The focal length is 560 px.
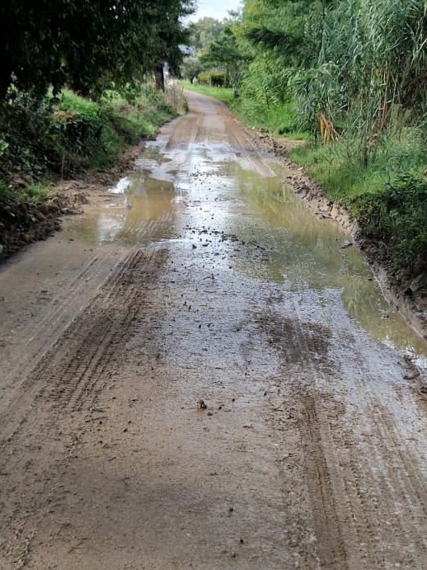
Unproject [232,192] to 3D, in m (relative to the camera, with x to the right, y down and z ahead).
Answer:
(0.37, -1.77, 10.65)

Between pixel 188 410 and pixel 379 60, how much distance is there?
853 centimetres

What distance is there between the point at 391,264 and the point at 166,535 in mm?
4652

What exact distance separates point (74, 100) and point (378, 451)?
12774 mm

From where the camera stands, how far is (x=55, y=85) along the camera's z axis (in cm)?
596

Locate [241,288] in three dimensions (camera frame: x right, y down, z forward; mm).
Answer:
(288, 35, 5763)

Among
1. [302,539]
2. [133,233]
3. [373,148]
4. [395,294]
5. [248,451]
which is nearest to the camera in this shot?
[302,539]

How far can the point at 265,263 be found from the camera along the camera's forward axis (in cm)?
665

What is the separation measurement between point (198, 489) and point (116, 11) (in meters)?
5.16

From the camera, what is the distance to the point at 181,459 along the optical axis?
3.16 metres

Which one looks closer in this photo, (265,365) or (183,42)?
(265,365)

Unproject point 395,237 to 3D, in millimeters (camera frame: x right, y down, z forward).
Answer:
(2198, -567, 6655)

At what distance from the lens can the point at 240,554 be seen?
2.51 metres

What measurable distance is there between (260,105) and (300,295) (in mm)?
21999

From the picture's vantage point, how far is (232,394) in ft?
12.6

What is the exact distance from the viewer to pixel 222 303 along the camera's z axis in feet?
17.5

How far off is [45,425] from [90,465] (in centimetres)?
51

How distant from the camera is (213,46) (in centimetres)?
3976

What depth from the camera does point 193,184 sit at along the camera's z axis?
11.3m

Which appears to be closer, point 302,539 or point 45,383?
point 302,539

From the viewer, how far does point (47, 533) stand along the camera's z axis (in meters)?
2.60

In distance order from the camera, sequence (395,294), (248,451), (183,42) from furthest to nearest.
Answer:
(183,42)
(395,294)
(248,451)

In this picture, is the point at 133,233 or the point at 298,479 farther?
the point at 133,233
